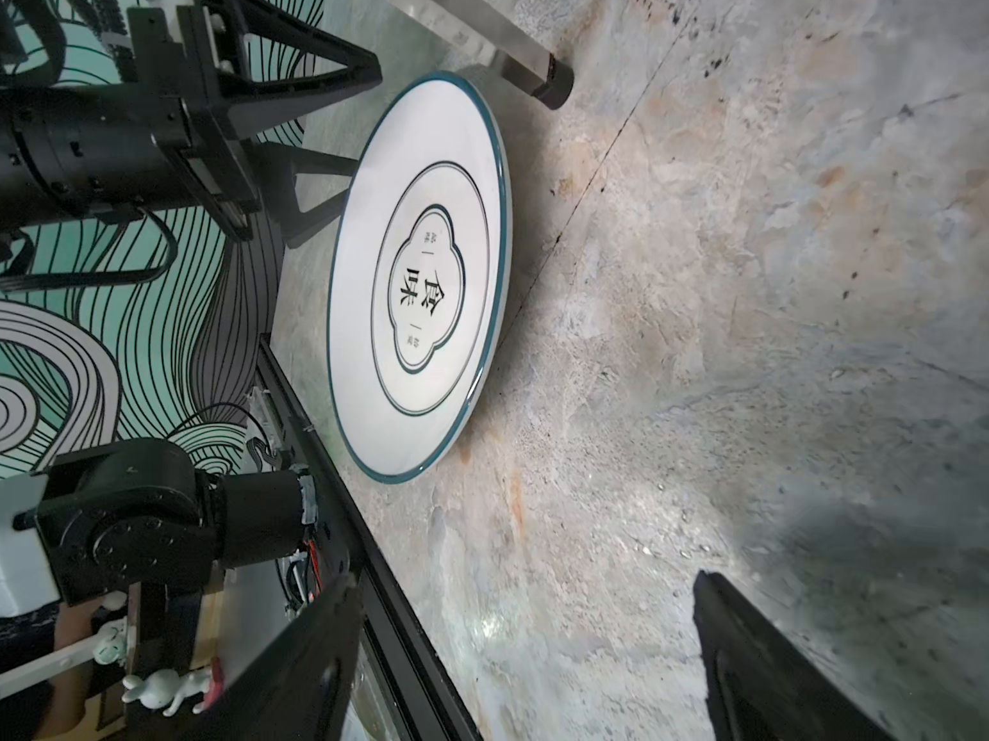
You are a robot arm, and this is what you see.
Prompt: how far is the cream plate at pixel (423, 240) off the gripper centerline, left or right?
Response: From here, 54 millimeters left.

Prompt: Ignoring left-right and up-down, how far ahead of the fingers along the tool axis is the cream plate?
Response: Approximately 185 millimeters.

